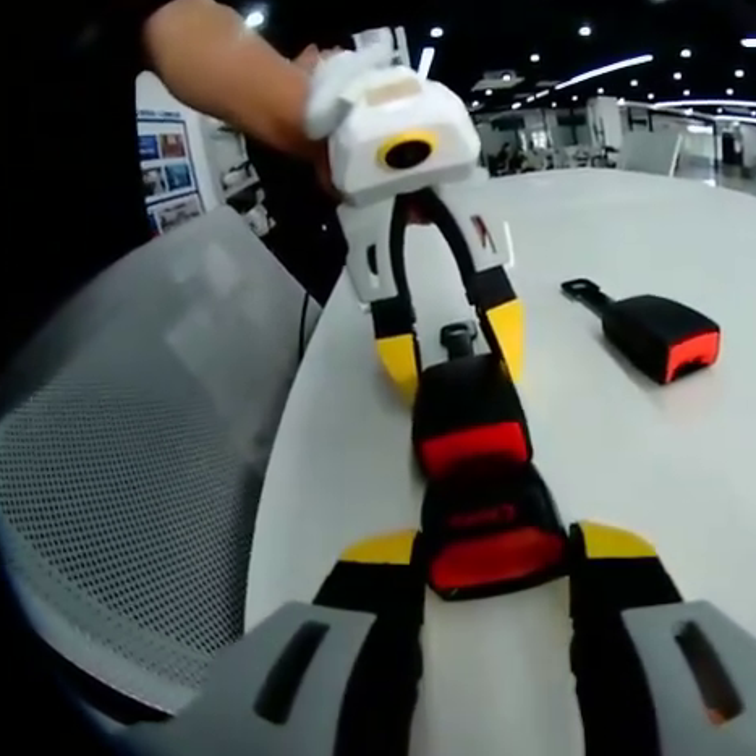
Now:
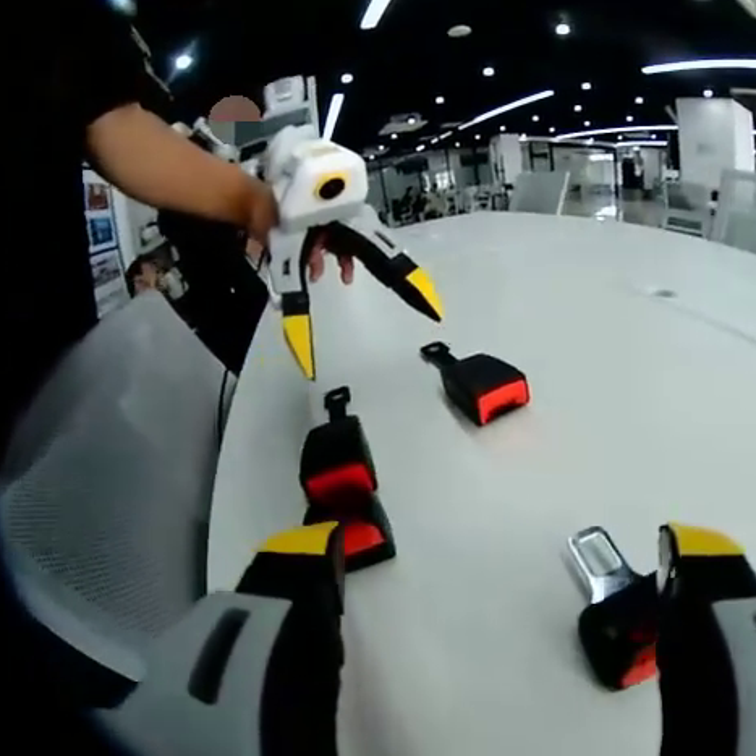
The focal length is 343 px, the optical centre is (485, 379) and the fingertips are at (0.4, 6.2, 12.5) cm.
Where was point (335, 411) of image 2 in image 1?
[457, 350]
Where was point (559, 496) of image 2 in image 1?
out of view
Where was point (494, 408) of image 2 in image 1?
[680, 365]
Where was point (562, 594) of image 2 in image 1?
out of view
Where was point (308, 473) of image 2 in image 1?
[424, 434]
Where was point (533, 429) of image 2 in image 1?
[723, 398]
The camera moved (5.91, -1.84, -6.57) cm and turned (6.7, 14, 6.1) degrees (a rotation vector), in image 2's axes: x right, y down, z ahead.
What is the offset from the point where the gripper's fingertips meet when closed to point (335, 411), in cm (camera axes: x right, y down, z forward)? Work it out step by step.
Same point in image 1: (457, 350)
Lens distortion: too large to triangulate
Estimated depth ~ 29.0 cm
Right of the camera ~ -13.6 cm
Down from the camera ~ 2.9 cm
From the fingertips = (right, down, depth) - fingertips = (-13.6, 2.9, 29.0) - (0.4, 6.2, 12.5) = (-14.0, -3.3, 16.5) cm
Would closing now pinch that exact spot? no
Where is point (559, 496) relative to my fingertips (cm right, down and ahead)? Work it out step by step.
Same point in image 1: out of view, so can't triangulate
Estimated depth ~ 19.6 cm
Right of the camera ~ 4.5 cm
Down from the camera ~ 7.1 cm
From the fingertips = (right, down, depth) - fingertips = (4.5, 7.1, 19.6) - (0.4, 6.2, 12.5) = (4.1, 0.9, 7.1) cm
Would closing now pinch that exact spot? no
